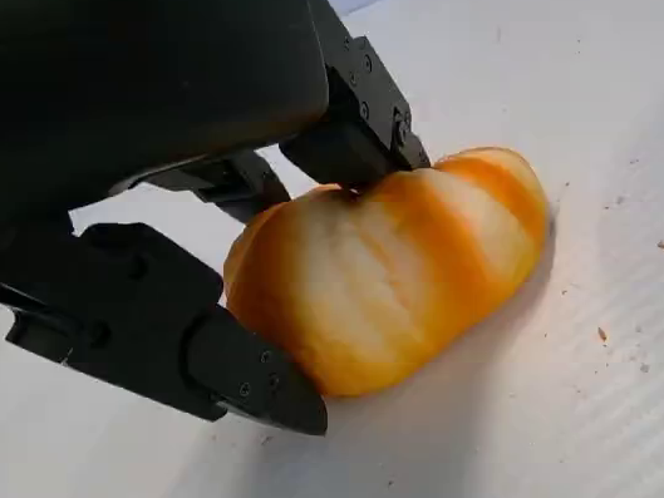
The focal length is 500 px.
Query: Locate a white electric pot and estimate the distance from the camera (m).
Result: I can't tell, because I don't see any white electric pot.
